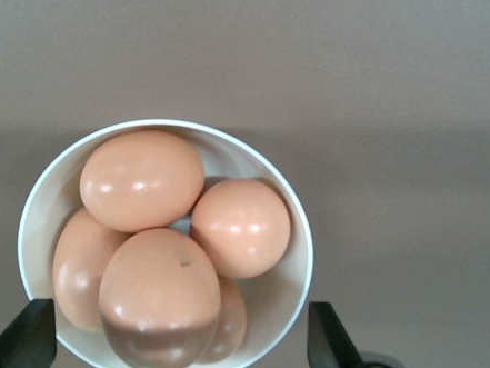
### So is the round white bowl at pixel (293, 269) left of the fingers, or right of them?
Right.

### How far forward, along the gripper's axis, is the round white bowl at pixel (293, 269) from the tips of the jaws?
29 mm.

